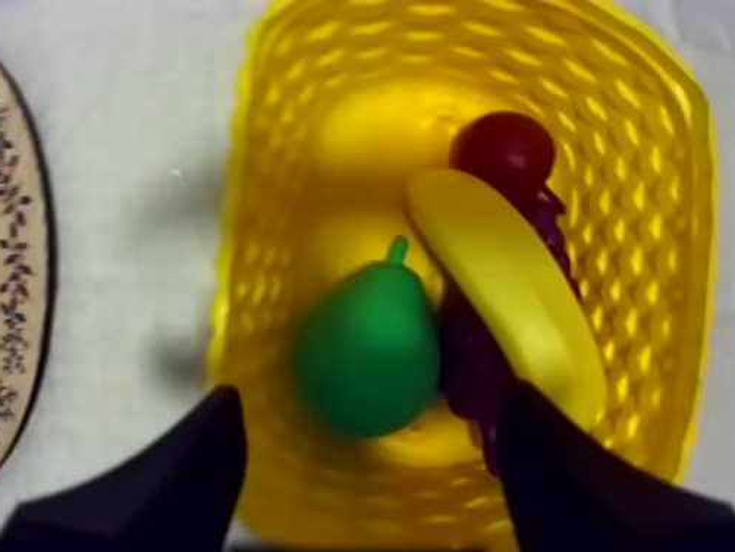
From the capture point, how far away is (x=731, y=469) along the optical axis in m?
0.293

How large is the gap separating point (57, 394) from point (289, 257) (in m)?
0.146

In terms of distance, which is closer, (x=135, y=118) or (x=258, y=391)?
(x=258, y=391)

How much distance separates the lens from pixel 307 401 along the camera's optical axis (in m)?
0.221

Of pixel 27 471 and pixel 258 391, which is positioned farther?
pixel 27 471

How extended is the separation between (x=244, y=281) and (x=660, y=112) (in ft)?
0.586

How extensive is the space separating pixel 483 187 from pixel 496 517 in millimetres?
138

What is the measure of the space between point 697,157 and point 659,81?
3.5cm

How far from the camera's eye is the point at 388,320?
0.707ft

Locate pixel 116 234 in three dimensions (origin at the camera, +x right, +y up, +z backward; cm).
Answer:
(-12.4, 2.1, -26.2)

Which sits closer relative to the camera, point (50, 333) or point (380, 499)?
point (380, 499)

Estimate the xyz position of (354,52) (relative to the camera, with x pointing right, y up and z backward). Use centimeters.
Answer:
(-0.6, 9.4, -22.8)

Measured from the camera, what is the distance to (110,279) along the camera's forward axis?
261 mm

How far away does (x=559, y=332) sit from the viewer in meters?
0.198

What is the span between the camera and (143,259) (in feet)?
0.862

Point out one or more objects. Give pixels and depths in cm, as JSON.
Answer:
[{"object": "yellow banana", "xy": [509, 301], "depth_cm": 20.1}, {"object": "yellow basket", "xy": [685, 220], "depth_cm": 20.4}, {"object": "small red fruit", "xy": [502, 146], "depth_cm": 23.8}, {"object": "green pear", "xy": [364, 353], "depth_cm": 20.9}]

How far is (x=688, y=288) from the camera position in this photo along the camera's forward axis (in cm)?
19.9

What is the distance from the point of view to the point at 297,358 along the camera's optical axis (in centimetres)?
22.2
